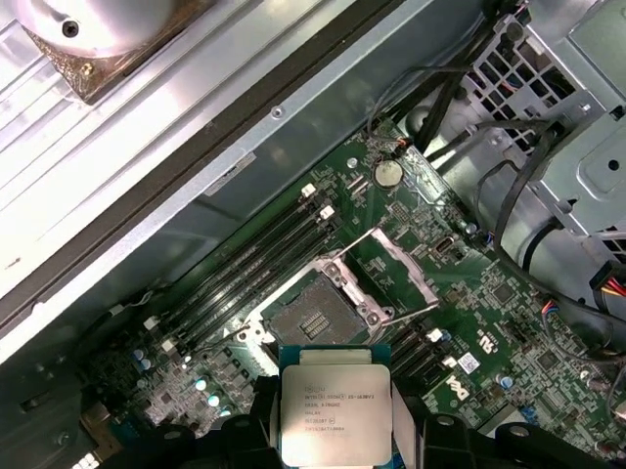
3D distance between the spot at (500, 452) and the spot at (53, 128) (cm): 38.3
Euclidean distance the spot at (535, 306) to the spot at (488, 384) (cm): 6.7
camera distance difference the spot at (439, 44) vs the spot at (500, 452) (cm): 15.5
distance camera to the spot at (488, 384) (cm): 28.3
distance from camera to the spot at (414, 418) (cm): 11.3
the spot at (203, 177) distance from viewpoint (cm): 14.4
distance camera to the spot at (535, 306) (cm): 28.4
